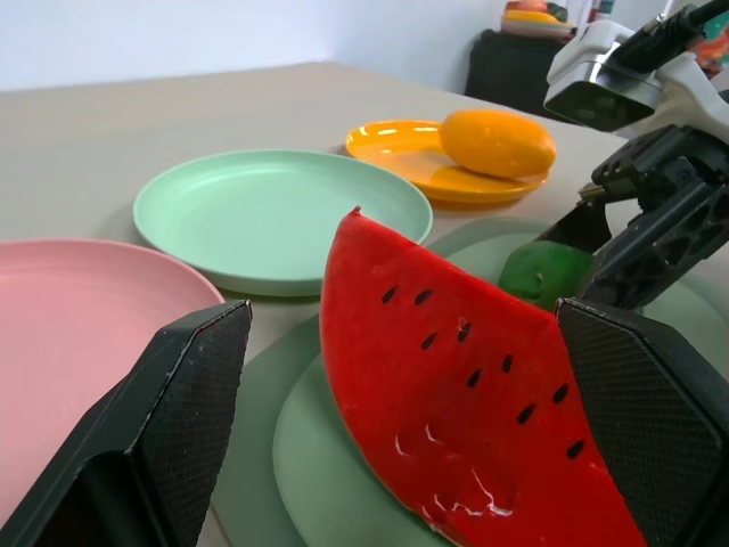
Q1. Say how far the point at (367, 516) is from the point at (322, 523).
A) 1.4 cm B) 2.5 cm
A1. A

Q2. Please compute the straight-line distance between the point at (491, 239) and the point at (358, 131).
A) 10.3 cm B) 4.9 cm C) 21.4 cm D) 2.4 cm
A2. C

Q3. Of the point at (367, 516) and the point at (358, 131), which one is farther from the camera?
A) the point at (367, 516) B) the point at (358, 131)
A3. B

Q4. Depth check: is the point at (227, 411) in front of the point at (322, 523) from the camera's point of view?
A) No B) Yes
A4. B

Q5. Let me check the distance from the point at (347, 460) to the point at (227, 411).
A) 8.8 cm B) 14.7 cm
A5. A

Q6. Depth of the point at (491, 239) minus depth of the point at (347, 460)?
A) 1.9 cm B) 7.9 cm C) 16.3 cm D) 3.8 cm
A6. C

